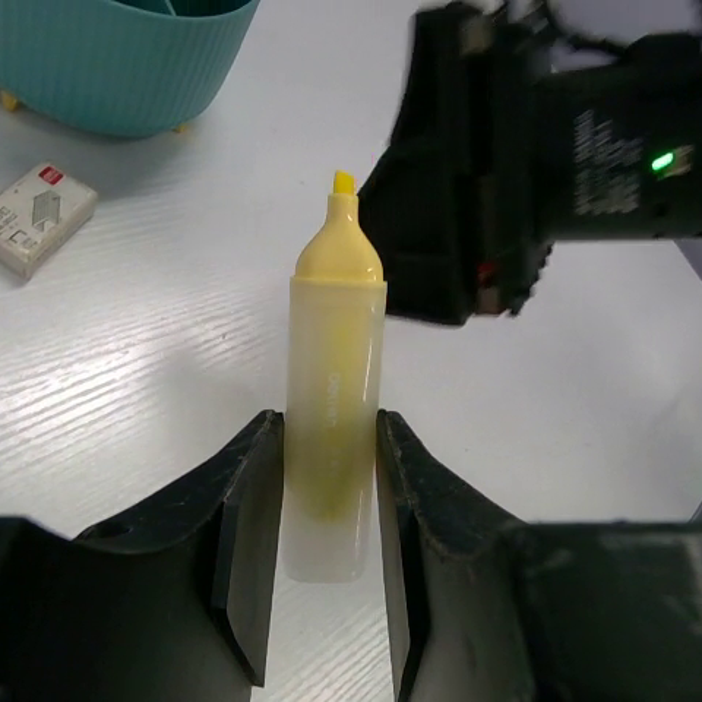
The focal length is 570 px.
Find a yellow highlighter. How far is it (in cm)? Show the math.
Pixel: (337, 285)
Edge pixels: (327, 580), (342, 173)
Size in the image = √((342 − 327)² + (580 − 173)²) = 407 px
True size ≈ 10.2 cm
Depth = focal length × true size / size in the image = 570 × 10.2 / 407 = 14.3 cm
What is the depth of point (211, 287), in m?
0.309
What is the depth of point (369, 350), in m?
0.137
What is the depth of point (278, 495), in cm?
12.6
